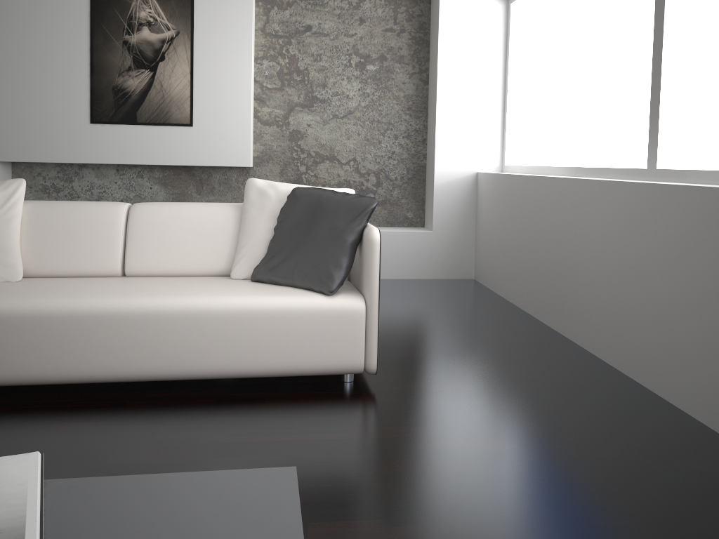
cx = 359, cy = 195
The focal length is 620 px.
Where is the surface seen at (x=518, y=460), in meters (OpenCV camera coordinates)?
(0.50, 0.84, 1.95)

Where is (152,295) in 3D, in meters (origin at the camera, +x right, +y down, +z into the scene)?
(-0.82, 0.40, 2.45)

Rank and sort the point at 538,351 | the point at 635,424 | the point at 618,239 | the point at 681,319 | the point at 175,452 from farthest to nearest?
the point at 538,351 > the point at 618,239 > the point at 681,319 > the point at 635,424 > the point at 175,452

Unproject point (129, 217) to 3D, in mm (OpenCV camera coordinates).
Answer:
(-1100, 108, 2958)

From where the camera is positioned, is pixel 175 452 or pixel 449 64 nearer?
pixel 175 452

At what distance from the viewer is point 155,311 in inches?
93.3

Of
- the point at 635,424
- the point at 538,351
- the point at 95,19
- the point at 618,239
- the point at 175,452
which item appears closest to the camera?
the point at 175,452

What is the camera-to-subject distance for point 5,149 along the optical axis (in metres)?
4.54

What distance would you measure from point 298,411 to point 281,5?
3.60 meters

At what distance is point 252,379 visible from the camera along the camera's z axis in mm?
2619

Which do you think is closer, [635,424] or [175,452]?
[175,452]

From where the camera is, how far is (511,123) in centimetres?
493

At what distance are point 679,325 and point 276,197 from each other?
1820 millimetres

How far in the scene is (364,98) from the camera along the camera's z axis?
512 cm

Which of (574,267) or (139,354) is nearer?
(139,354)

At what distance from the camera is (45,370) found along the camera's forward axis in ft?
7.60

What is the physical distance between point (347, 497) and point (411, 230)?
3.35 meters

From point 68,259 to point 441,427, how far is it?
1.83 meters

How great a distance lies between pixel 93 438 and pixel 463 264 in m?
3.45

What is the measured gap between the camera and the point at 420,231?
495cm

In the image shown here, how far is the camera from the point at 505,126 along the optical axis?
16.3 feet

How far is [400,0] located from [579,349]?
10.5 ft

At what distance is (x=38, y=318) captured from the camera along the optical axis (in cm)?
230
